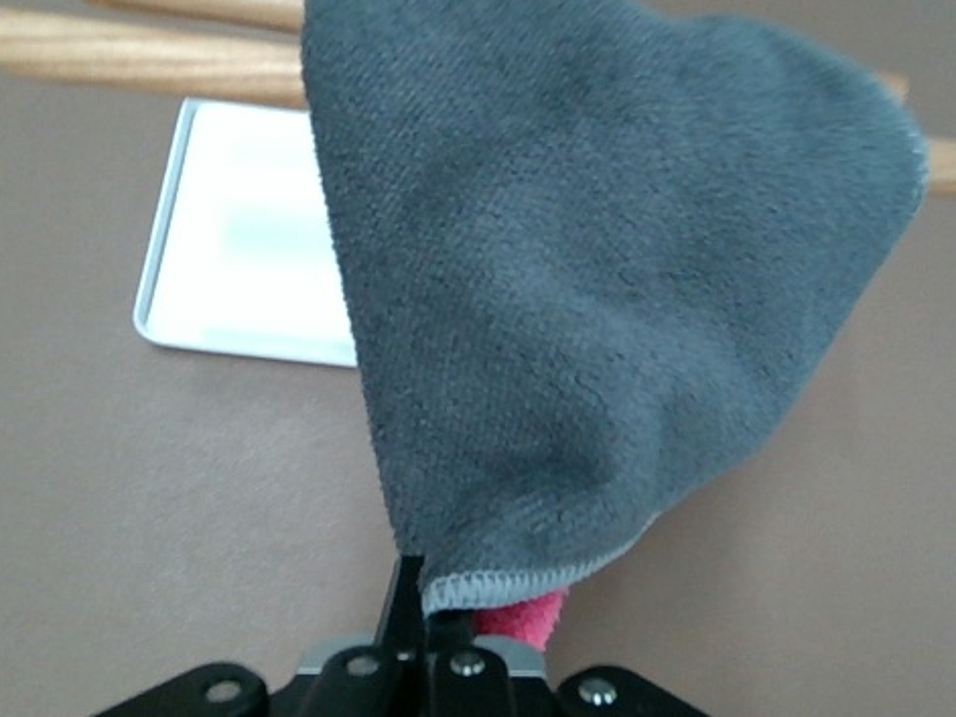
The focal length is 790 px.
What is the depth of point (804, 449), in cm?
29.8
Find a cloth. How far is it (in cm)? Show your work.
Position in the image: (613, 216)
Endpoints: (342, 272), (923, 159)
Size in pixels = √((923 - 342)² + (272 - 159)²) = 592 px
True size ≈ 12.1 cm
Depth = focal length · true size / size in pixels = 790 · 12.1 / 592 = 16.1 cm
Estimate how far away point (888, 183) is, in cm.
16.0
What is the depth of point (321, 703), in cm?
10.7
